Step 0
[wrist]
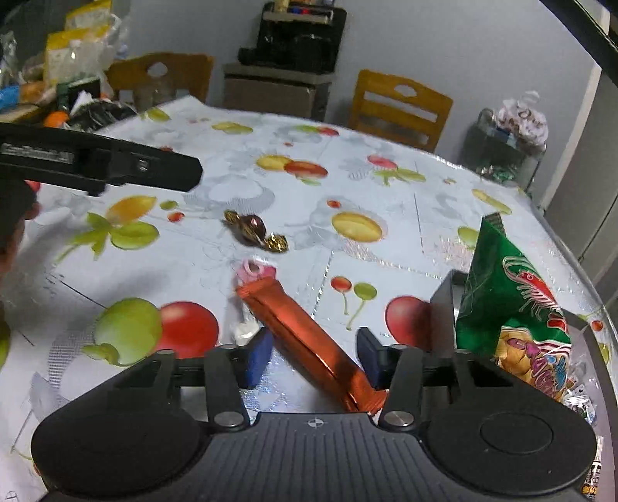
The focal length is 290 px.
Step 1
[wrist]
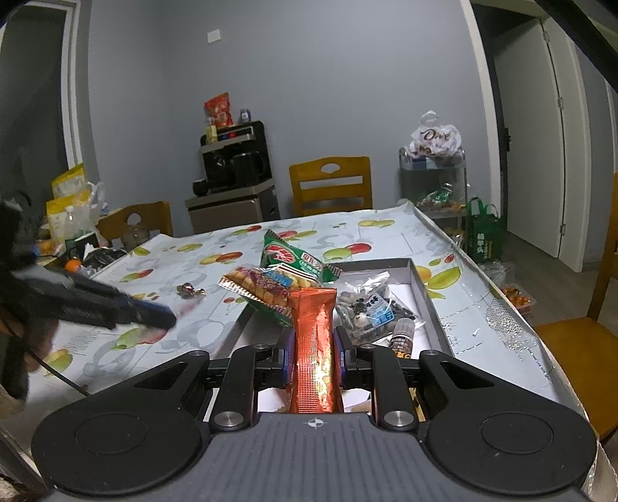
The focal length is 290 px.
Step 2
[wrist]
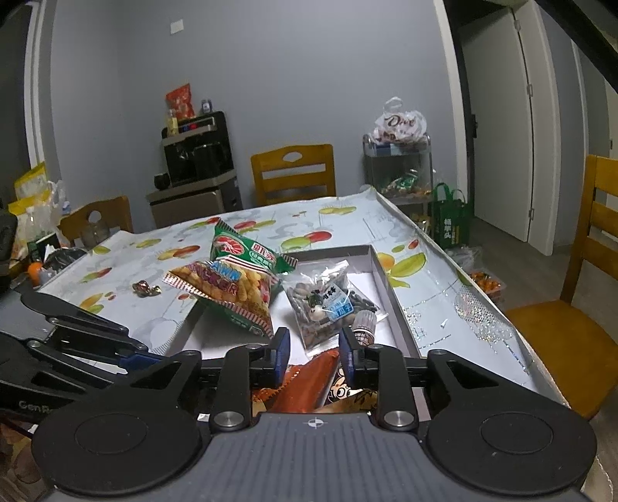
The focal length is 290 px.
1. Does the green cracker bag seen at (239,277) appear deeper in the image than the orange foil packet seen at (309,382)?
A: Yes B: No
A: Yes
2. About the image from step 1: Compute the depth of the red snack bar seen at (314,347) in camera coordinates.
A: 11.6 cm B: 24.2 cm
A: 11.6 cm
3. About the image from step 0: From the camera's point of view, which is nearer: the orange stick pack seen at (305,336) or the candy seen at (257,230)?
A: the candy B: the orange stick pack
B: the orange stick pack
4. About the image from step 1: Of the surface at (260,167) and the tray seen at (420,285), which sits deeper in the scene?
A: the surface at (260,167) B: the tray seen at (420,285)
A: the surface at (260,167)
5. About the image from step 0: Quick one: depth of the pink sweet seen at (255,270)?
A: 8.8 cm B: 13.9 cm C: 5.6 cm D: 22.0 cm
D: 22.0 cm
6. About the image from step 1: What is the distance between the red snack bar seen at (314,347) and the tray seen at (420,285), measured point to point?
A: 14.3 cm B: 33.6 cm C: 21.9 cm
C: 21.9 cm
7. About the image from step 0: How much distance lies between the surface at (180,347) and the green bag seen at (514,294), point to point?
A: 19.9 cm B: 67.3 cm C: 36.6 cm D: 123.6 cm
A: 19.9 cm
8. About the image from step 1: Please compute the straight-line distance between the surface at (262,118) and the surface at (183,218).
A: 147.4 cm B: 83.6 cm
B: 83.6 cm
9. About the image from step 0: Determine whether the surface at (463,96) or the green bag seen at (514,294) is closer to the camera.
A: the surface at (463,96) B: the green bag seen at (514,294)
B: the green bag seen at (514,294)
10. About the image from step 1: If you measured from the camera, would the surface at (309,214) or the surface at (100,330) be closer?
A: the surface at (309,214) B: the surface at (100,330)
B: the surface at (100,330)
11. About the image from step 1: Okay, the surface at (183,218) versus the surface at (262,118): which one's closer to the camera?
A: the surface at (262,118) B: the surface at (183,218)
A: the surface at (262,118)
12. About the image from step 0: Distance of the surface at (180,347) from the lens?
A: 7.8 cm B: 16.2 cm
B: 16.2 cm
